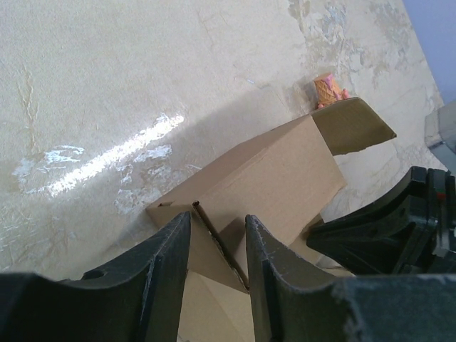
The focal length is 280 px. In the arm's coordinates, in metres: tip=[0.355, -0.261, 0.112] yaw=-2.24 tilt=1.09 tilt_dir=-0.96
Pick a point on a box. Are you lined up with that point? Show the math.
Box: pixel (281, 176)
Going straight down, the gripper lands at: (217, 219)
Offset right in the picture: about 0.039 m
Offset up in the picture: about 0.026 m
Picture right, in the arm's axes = (cos(yaw), sin(yaw)) = (cos(-2.24), sin(-2.24)) = (-0.620, -0.784)
Picture up, in the arm's axes = (-sin(yaw), cos(yaw)) = (0.784, -0.620)
Move = offset right * picture right + offset up * picture up = 0.039 * (-0.620, -0.784) + 0.026 * (0.784, -0.620) = (-0.004, -0.047) m
Target = tip + move = (0.355, -0.261) + (-0.004, -0.047) = (0.351, -0.308) m
Distance to move = sqrt((-0.004)^2 + (-0.047)^2) = 0.047 m
Lined up (within 0.02 m)? 0.047 >= 0.02, so no
